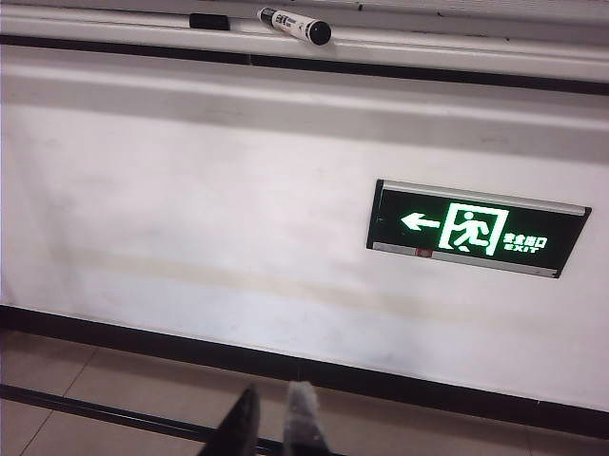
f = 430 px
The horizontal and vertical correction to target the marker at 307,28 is 0.1 in right and 1.7 in up.
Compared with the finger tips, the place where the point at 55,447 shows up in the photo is lower.
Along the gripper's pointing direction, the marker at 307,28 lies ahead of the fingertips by 10.3 in.
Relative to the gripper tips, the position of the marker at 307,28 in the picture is higher.
